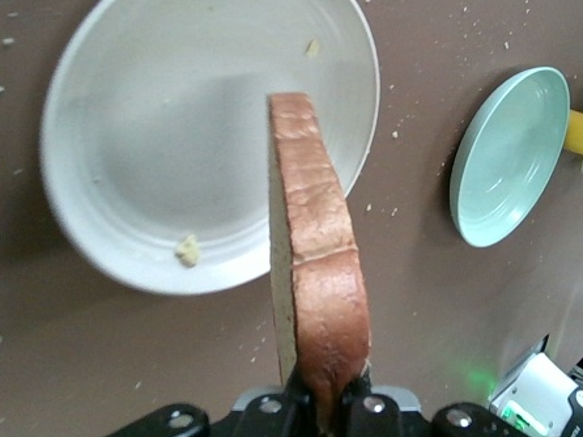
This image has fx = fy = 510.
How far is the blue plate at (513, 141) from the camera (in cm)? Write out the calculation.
Real size ≈ 20.0 cm
Edges: (467, 241), (548, 67)
Size in the image = √((548 − 467)² + (241 − 67)²) = 192 px
Depth = focal length × real size ÷ size in the image = 510 × 20.0 ÷ 192 = 53.1 cm
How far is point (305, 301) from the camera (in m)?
0.126
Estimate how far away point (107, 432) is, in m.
0.326
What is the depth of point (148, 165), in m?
0.261
